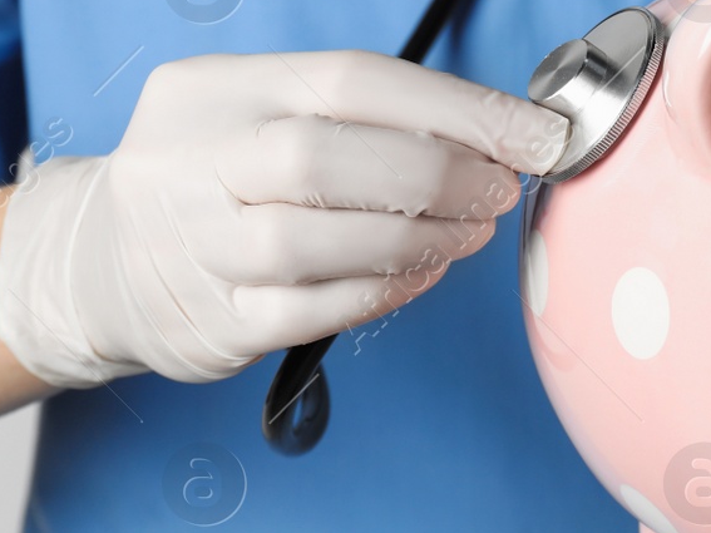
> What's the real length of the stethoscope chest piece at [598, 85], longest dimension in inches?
Best guess, 1.9 in.
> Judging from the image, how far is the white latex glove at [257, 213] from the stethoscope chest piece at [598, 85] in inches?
3.9 in
